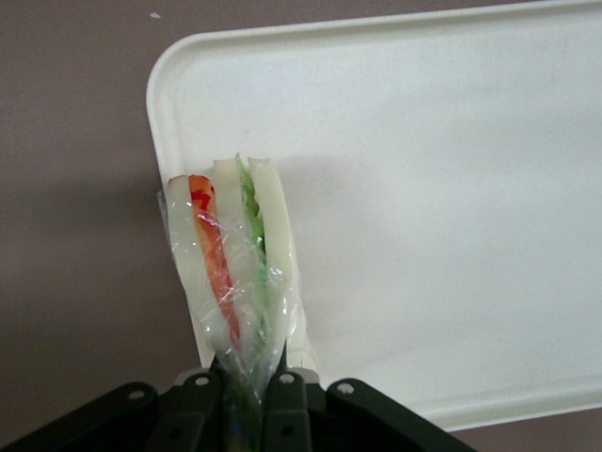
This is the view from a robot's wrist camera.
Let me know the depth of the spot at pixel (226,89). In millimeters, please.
201 millimeters.
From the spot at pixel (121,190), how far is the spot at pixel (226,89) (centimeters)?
8.3 centimeters.
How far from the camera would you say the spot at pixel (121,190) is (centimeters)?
21.0 centimeters.
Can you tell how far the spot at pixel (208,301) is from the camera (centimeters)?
13.1 centimeters.
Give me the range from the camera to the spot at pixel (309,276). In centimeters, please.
23.0 centimeters.
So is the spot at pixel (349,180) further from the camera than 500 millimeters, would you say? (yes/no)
No.
